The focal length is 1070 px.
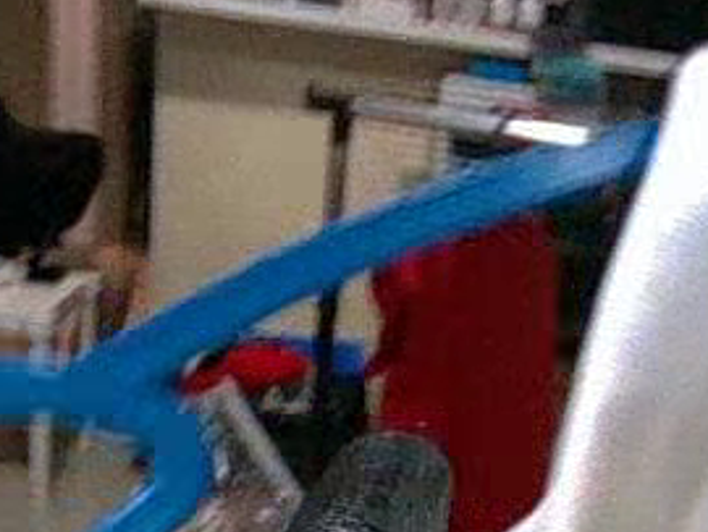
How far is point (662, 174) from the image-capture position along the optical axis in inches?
5.38

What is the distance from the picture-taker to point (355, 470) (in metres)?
0.086

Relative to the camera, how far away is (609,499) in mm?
114

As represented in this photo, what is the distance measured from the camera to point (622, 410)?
11.6cm

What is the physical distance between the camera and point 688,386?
0.121 meters
